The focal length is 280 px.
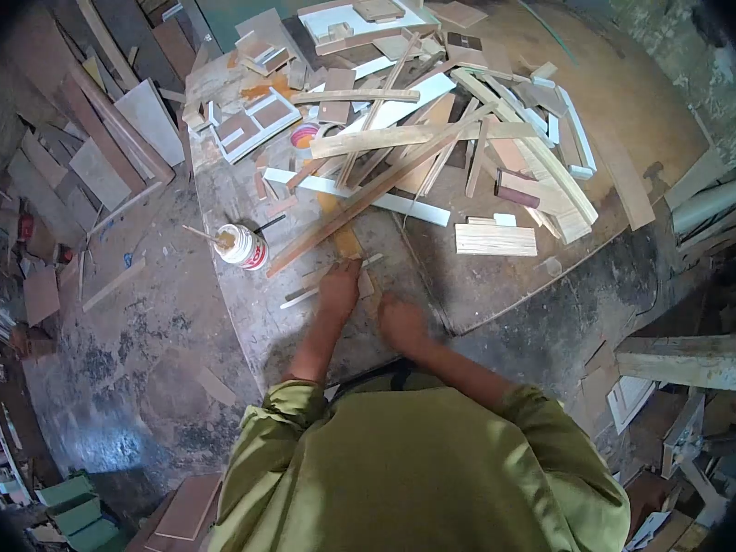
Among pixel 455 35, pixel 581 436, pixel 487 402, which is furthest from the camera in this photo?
pixel 455 35

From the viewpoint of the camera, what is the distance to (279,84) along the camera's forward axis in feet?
2.31

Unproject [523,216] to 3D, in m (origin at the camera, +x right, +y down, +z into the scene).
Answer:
(0.347, -0.131, 0.551)

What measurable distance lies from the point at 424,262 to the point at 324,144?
0.32 metres

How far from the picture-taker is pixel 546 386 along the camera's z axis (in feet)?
4.43

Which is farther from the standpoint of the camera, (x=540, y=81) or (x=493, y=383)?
(x=540, y=81)

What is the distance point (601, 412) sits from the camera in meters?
1.29

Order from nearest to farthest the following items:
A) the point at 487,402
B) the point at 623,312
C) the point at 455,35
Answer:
the point at 487,402 < the point at 455,35 < the point at 623,312

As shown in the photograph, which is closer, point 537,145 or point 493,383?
point 493,383

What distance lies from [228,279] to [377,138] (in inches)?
18.35

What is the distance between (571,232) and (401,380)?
1.685 ft

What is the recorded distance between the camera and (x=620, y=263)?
1.46 metres

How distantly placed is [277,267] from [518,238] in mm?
533

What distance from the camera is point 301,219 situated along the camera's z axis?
628 mm

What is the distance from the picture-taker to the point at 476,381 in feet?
1.16

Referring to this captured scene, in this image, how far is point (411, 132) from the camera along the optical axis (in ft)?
1.75

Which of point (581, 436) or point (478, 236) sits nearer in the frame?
point (581, 436)

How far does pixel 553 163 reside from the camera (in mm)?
544

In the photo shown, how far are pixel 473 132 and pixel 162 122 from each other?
79.91 inches

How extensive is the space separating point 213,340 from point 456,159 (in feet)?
5.33

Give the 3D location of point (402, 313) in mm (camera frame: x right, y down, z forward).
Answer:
(59, 65, 482)

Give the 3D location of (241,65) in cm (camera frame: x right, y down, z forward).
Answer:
(-45.9, -76.8, 73.8)

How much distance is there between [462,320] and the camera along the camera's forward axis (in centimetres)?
52.9
